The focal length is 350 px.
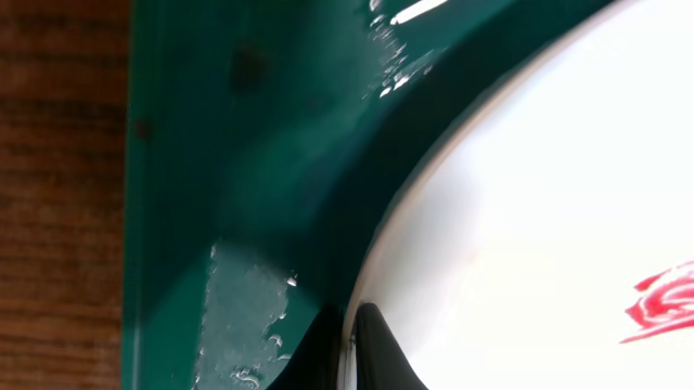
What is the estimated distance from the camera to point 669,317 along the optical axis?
0.370 ft

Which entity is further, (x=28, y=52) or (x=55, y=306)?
(x=55, y=306)

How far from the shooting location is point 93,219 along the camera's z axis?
3.19 inches

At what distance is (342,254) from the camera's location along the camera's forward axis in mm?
90

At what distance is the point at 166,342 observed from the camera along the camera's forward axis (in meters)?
0.098

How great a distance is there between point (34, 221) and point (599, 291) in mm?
151

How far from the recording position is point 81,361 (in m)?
0.099

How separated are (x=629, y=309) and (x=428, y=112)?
0.095 metres

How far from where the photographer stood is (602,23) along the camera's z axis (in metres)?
0.072

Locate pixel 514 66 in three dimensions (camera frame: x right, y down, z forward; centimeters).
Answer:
(3.5, -2.7, 7.4)

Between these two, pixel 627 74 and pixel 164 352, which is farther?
pixel 164 352

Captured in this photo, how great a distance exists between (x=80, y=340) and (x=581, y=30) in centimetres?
14.5

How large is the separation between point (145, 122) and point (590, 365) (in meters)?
0.154

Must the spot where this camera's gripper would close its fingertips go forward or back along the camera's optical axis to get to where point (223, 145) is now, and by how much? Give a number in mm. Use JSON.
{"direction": "back", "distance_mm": 20}

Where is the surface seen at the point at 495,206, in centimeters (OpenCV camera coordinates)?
(3.7, 0.3, 8.8)

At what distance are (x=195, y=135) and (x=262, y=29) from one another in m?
0.026

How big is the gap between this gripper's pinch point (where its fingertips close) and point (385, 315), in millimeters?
12

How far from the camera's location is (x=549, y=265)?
9.9 centimetres

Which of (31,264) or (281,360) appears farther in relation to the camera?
(281,360)

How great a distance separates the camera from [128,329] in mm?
95

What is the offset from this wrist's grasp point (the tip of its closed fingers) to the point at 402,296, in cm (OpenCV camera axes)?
(1.6, -0.6, 0.2)

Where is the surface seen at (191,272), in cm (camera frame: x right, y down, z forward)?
(-3.9, 1.9, 8.8)

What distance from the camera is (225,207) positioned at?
0.081 meters

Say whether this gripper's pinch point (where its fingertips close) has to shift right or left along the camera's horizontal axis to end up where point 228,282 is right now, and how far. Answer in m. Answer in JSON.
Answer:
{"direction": "left", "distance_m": 0.030}
